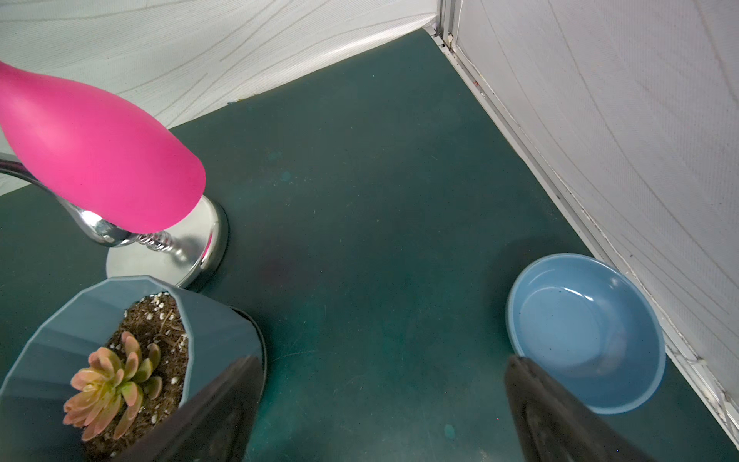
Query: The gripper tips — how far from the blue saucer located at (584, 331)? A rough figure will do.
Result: 26 cm.
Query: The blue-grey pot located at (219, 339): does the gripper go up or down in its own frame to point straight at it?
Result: Down.
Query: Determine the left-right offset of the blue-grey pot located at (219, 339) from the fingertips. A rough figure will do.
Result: 12 cm left.
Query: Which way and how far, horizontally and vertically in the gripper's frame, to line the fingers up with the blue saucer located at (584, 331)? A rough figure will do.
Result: 20 cm right and 11 cm down.
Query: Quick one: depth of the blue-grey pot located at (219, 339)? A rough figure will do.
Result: 20 cm.
